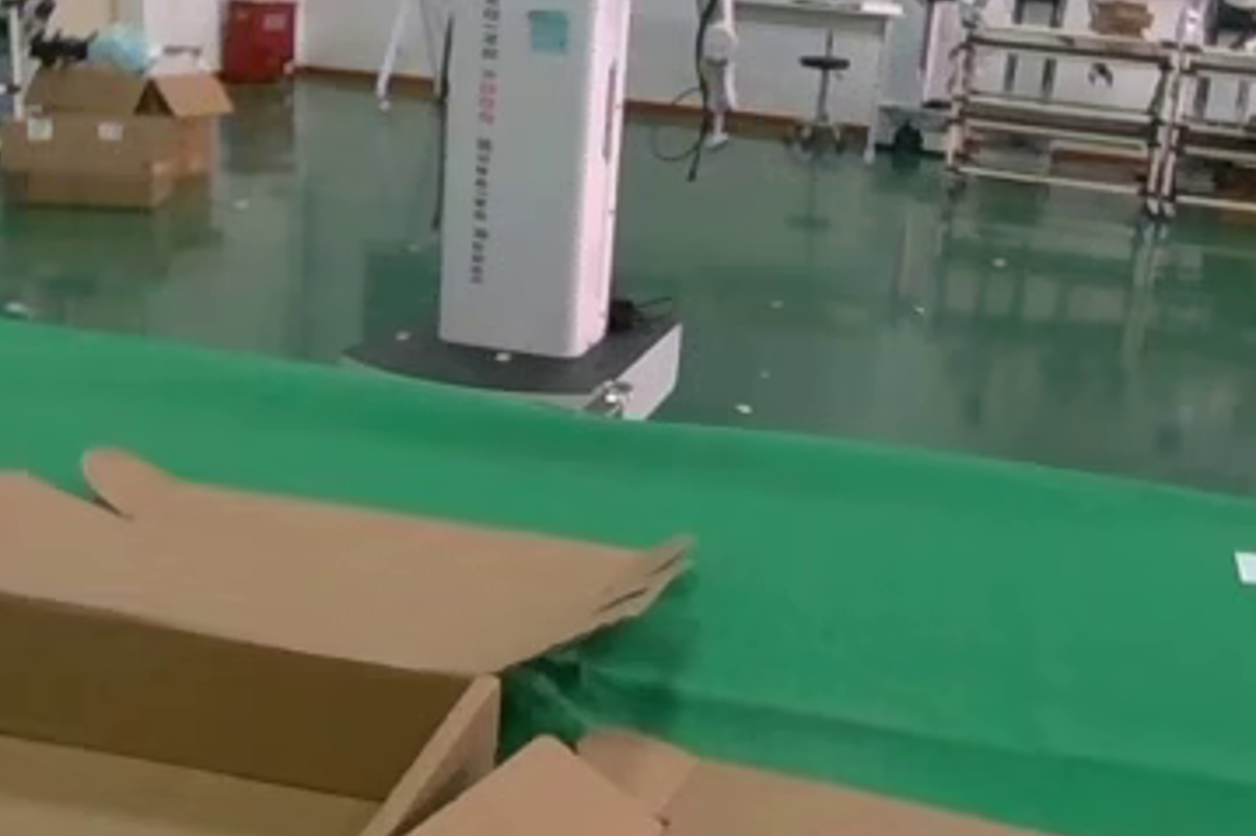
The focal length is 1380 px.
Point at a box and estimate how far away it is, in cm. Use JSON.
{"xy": [99, 141], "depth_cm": 471.0}
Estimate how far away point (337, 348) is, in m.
3.48
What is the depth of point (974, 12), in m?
6.14
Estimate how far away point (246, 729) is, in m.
0.47
